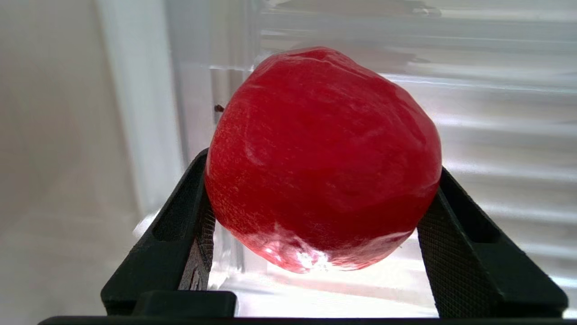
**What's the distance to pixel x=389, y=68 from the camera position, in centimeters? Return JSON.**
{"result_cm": 18.7}

